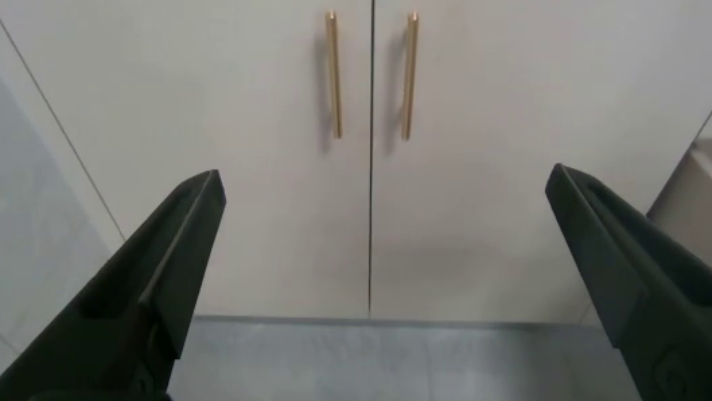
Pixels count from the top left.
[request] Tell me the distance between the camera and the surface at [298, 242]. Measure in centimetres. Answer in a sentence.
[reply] The surface at [298, 242] sits 68.1 centimetres from the camera.
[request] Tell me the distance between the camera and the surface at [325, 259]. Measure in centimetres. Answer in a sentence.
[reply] The surface at [325, 259] sits 70.7 centimetres from the camera.
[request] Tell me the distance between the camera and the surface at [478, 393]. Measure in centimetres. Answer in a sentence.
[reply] The surface at [478, 393] sits 83.0 centimetres from the camera.
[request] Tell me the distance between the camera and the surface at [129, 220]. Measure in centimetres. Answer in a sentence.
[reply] The surface at [129, 220] sits 64.3 centimetres from the camera.
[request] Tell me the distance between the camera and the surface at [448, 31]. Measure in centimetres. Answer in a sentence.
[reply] The surface at [448, 31] sits 44.4 centimetres from the camera.
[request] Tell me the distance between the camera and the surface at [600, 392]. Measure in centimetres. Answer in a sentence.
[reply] The surface at [600, 392] sits 83.2 centimetres from the camera.
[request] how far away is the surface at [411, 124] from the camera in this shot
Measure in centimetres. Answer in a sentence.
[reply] The distance between the lens and the surface at [411, 124] is 52.6 centimetres.
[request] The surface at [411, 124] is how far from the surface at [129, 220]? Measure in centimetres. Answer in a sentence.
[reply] From the surface at [129, 220] to the surface at [411, 124] it is 43.3 centimetres.
